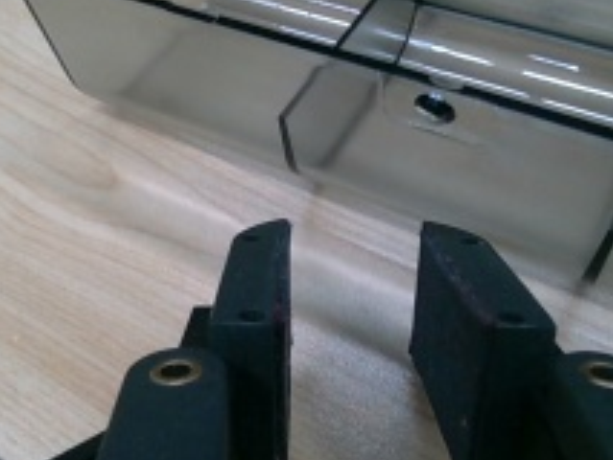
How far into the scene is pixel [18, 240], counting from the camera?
139 mm
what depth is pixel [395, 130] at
106 mm
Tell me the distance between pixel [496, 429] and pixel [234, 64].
74 mm
